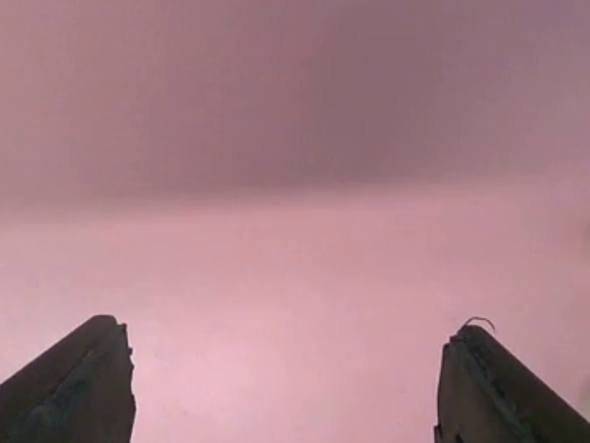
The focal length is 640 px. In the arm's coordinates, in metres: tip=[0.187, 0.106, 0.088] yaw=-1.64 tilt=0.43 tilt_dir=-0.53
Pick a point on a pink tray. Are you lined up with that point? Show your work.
Pink tray: pixel (251, 36)
Spot straight below the gripper: (236, 241)
Offset right in the picture ≈ 0.003 m
Offset up in the picture ≈ 0.054 m
Picture right, in the arm's axes = (cos(yaw), sin(yaw)) = (cos(-1.64), sin(-1.64)) = (-0.069, -0.998)
Picture up, in the arm's axes = (-sin(yaw), cos(yaw)) = (0.998, -0.069)
Move = offset right * picture right + offset up * picture up = 0.003 * (-0.069, -0.998) + 0.054 * (0.998, -0.069) = (0.054, -0.007) m
Goal = tip + move = (0.187, 0.106) + (0.054, -0.007) = (0.241, 0.099) m
Distance to move = sqrt(0.054^2 + (-0.007)^2) = 0.054 m
Lined up (within 0.02 m)? 0.054 >= 0.02, so no
